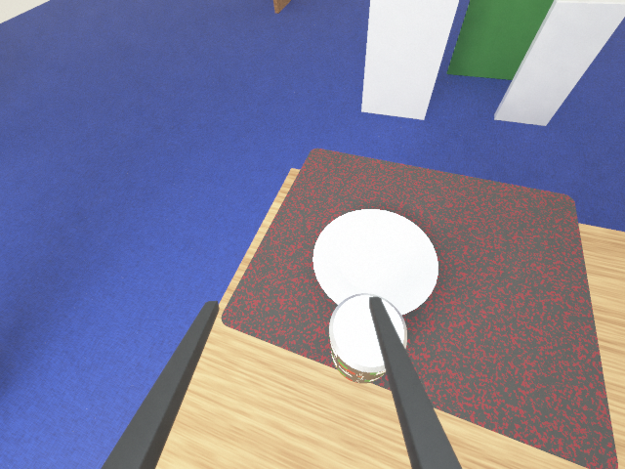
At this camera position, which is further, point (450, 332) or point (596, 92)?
point (596, 92)

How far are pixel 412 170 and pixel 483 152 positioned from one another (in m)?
1.14

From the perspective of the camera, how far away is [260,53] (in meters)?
2.17

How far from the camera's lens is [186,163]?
1.51 meters

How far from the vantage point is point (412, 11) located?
1.19 meters

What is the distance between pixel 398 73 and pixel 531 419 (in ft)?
5.00

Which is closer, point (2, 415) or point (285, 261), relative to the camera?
point (285, 261)

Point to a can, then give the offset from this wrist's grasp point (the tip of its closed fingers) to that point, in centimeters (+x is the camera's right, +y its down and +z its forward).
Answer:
[360, 338], offset (5.4, 6.6, 13.2)

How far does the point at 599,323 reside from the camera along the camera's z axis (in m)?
0.35

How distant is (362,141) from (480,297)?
127.8 cm

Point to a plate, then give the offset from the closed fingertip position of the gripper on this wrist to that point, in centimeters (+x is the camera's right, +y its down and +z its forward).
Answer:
(376, 259), offset (10.6, 0.7, 29.4)

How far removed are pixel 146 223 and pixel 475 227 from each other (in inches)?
53.21

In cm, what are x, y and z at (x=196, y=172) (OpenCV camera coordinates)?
(-61.8, -33.1, 146.8)

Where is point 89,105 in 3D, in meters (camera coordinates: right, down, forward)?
(-1.568, -0.909, 1.933)

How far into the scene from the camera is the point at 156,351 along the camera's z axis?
0.97m

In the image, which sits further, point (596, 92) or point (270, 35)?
point (270, 35)

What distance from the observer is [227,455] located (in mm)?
304

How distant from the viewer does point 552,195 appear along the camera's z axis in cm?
46.4

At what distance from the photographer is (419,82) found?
141.2 centimetres
